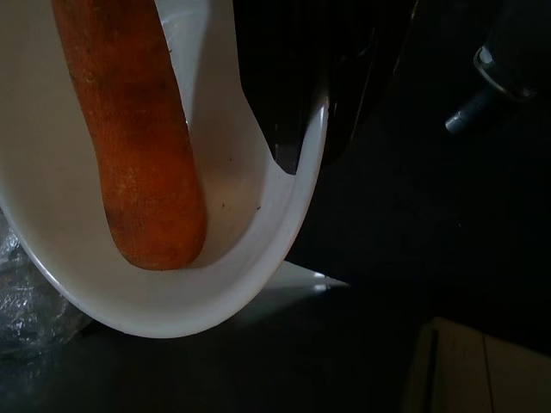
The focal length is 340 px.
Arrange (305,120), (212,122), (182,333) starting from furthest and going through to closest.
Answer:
(212,122), (182,333), (305,120)

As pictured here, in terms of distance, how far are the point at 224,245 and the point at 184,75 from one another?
76 mm

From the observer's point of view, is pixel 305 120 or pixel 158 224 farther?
pixel 158 224

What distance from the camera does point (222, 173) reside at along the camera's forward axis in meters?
0.13

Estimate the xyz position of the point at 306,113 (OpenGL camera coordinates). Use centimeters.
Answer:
(0.6, 2.1, -7.0)

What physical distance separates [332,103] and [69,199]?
0.12 meters

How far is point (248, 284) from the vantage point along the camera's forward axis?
92 mm

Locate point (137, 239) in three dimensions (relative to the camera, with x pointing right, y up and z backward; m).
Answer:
(-0.042, -0.008, -0.104)

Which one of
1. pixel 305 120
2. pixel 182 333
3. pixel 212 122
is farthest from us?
pixel 212 122

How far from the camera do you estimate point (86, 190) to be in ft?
0.47

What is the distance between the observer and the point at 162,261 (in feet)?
0.34

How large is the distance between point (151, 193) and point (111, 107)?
0.03m

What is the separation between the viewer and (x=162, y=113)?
0.10 meters

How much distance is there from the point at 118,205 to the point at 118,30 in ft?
0.16

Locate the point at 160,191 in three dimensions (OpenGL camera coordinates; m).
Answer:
(-0.034, 0.006, -0.101)

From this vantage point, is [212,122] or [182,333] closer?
[182,333]

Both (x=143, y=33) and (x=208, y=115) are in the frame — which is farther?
(x=208, y=115)

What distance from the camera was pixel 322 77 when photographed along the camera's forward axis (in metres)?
0.07

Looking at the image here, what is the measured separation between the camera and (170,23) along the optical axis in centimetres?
14.3

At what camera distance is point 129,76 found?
92 mm

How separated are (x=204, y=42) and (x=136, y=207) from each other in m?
0.08

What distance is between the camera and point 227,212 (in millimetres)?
123

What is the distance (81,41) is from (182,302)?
0.08m
